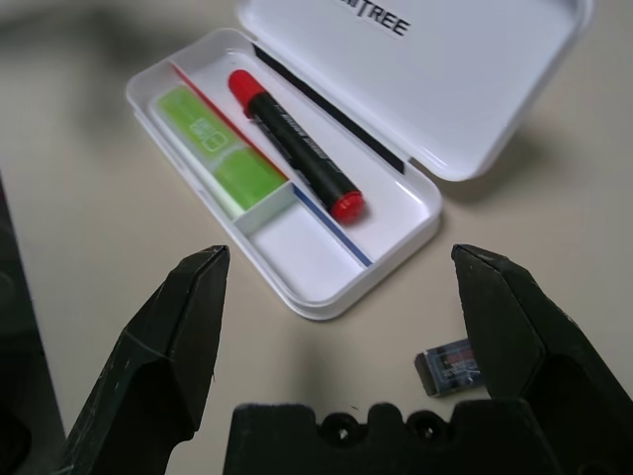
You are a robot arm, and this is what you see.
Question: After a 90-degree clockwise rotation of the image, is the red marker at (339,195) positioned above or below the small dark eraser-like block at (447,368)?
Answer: above

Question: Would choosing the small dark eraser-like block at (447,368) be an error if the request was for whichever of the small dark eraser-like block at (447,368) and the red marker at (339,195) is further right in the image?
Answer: no

